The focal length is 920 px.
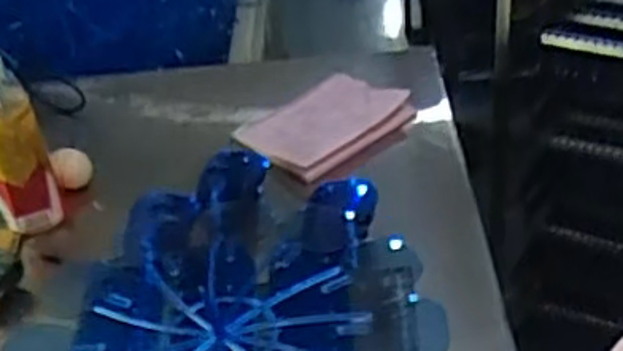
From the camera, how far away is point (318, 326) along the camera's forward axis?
66.8 centimetres

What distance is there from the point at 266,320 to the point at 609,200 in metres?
0.75

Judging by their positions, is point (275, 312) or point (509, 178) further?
point (509, 178)

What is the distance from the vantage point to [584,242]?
1.34 m

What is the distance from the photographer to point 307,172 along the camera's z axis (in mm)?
1015

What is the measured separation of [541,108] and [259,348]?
0.76m

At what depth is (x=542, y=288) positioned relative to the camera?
1416mm

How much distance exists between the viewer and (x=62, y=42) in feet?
4.62

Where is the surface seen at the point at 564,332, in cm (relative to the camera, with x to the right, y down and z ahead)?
(40.2, 24.9, 142.7)

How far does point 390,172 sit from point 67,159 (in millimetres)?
353

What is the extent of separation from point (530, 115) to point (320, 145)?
0.41 m

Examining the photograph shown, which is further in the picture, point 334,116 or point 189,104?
point 189,104

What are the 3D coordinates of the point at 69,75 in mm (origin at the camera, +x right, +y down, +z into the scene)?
(-320, -131, 1251)

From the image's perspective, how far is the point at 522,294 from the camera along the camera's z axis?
1.44 metres

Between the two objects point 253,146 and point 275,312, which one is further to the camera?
point 253,146

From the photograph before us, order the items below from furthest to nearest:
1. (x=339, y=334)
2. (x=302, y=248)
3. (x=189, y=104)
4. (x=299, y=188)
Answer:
(x=189, y=104)
(x=299, y=188)
(x=302, y=248)
(x=339, y=334)

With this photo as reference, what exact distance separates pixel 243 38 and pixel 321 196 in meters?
0.61

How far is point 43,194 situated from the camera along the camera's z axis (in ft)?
3.13

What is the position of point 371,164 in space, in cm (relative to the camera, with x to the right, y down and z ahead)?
(6.8, -1.2, 104.0)

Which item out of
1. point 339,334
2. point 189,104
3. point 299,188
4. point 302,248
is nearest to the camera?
point 339,334

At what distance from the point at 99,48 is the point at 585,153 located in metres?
0.74

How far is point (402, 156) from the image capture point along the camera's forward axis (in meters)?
1.06

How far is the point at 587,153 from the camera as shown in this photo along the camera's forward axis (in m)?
1.25
